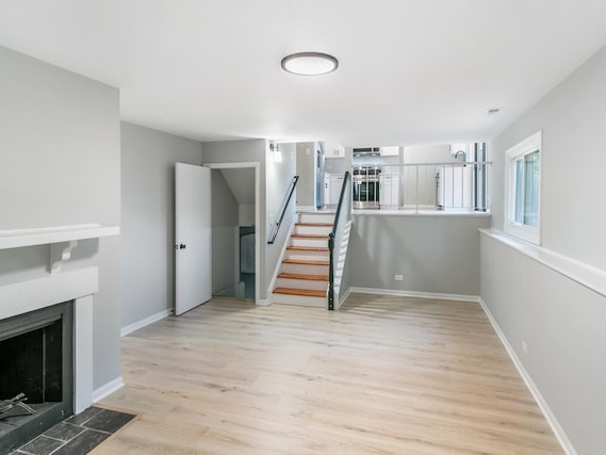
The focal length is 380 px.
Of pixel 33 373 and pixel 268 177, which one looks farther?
pixel 268 177

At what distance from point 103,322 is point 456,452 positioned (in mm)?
2553

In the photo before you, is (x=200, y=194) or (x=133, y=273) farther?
(x=200, y=194)

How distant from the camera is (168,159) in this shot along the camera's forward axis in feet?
16.1

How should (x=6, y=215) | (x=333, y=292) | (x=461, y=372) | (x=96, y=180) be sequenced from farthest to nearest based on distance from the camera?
(x=333, y=292) → (x=461, y=372) → (x=96, y=180) → (x=6, y=215)

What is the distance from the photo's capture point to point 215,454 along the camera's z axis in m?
2.23

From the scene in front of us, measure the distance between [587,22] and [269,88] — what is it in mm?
2004

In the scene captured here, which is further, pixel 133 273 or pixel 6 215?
pixel 133 273

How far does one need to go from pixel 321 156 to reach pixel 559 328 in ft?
23.2

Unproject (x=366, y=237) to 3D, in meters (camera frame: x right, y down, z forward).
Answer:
(1.04, 0.16, 6.23)

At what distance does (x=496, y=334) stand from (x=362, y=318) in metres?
1.54

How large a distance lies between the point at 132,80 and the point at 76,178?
2.67 ft

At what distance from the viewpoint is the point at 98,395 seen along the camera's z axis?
2852 mm

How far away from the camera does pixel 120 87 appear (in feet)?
9.77

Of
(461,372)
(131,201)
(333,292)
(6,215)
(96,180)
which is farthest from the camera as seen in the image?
(333,292)

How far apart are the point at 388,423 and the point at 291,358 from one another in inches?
50.5

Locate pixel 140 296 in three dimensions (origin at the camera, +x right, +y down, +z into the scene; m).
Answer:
(-1.92, 0.81, 4.53)

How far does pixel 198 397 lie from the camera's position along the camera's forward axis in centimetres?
289

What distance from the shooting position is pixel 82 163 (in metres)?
2.69

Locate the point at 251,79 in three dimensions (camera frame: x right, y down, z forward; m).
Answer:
(-0.37, -1.07, 2.78)

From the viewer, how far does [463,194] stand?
767 centimetres

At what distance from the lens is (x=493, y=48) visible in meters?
2.20

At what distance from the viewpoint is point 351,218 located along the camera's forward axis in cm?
625
